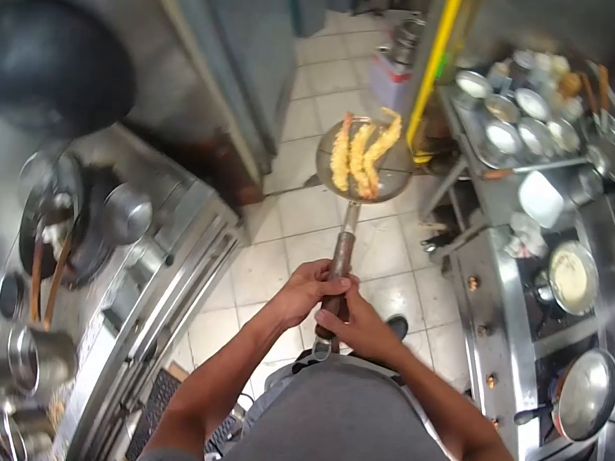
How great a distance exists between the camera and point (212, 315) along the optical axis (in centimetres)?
153.1

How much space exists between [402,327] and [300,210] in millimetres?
790

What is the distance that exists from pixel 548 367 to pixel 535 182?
1.813ft

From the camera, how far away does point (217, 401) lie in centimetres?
38.0

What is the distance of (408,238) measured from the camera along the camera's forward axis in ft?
5.06

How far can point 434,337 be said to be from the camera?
1.37 metres

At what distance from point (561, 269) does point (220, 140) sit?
1.20 m

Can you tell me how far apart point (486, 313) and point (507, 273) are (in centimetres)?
18.3

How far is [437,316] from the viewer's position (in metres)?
1.39

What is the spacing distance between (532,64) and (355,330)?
974 mm

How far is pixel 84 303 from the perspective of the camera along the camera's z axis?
0.89 metres

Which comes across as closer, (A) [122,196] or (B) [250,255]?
(A) [122,196]

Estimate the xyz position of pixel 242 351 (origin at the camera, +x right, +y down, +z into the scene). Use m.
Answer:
(-0.096, 0.173, 0.420)

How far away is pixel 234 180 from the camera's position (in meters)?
1.35

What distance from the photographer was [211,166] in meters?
1.20

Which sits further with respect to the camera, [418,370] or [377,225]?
[377,225]

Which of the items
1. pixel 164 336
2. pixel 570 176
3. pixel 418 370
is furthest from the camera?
pixel 164 336

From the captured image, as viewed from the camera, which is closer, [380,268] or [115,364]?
[115,364]

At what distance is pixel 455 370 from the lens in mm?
1284

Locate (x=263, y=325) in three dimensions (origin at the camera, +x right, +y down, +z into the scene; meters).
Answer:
(-0.065, 0.136, 0.434)

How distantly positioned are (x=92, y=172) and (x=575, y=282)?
1.56 m

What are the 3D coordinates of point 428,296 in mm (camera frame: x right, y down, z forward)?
(587, 319, 1418)

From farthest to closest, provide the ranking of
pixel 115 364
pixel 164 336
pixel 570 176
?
pixel 164 336 > pixel 115 364 > pixel 570 176
